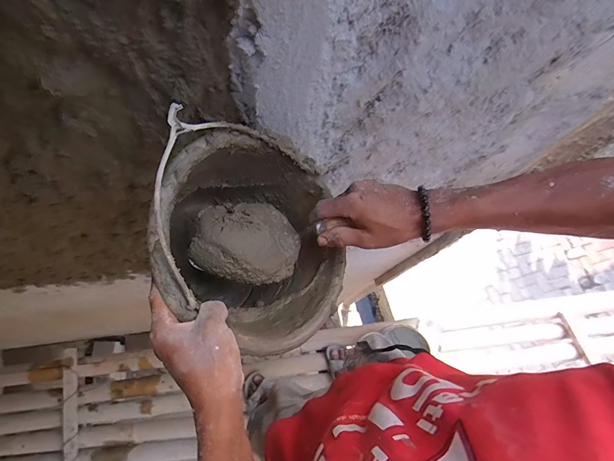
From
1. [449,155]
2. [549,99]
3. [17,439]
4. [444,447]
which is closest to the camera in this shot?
[444,447]

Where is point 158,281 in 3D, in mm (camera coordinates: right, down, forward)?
(-136, 47, 301)

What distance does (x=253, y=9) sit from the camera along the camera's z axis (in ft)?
1.033

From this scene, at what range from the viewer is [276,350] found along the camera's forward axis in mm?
368

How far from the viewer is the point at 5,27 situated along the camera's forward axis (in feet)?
0.958

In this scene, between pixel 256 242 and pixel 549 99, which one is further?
pixel 549 99

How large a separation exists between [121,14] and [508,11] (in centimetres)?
41.0

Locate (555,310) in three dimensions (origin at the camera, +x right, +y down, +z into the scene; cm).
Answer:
(103.4, 33.6, 156.4)

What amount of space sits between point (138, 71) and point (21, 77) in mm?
122

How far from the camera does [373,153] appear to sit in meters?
0.658

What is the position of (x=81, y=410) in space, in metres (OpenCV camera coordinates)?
(-0.824, 0.654, 1.179)

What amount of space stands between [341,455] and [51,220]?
0.674 metres

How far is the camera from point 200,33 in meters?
0.342

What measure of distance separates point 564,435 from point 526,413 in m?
0.027

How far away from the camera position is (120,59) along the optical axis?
34.0 centimetres

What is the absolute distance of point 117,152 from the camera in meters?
0.490

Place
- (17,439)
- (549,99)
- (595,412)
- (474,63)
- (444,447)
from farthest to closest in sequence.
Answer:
(17,439) > (549,99) > (474,63) > (444,447) > (595,412)

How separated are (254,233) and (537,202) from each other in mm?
288

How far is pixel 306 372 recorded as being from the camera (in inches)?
52.36

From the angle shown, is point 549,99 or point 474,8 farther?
point 549,99

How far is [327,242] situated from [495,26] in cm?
32.1

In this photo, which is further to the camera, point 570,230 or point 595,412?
point 570,230

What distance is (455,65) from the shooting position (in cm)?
47.2
